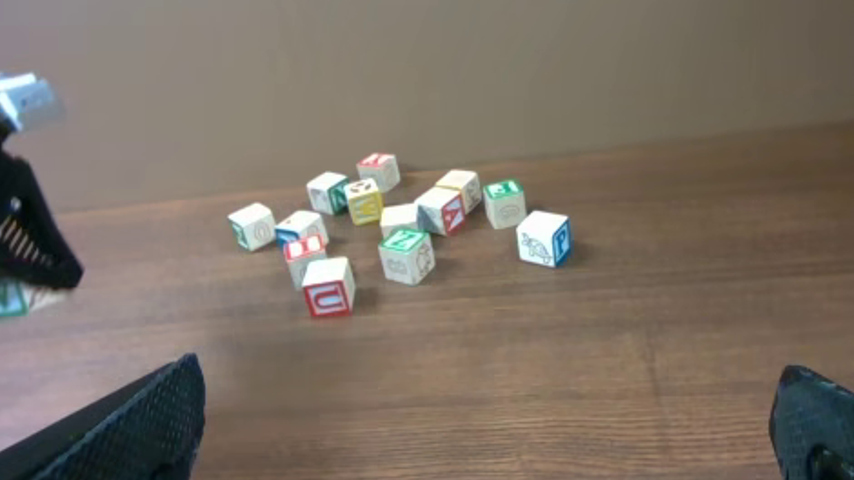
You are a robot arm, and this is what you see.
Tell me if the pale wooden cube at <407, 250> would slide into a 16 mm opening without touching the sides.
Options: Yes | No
No

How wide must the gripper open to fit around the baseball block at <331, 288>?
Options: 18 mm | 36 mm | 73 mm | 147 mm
36 mm

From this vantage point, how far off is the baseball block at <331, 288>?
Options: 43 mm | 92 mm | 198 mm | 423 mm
423 mm

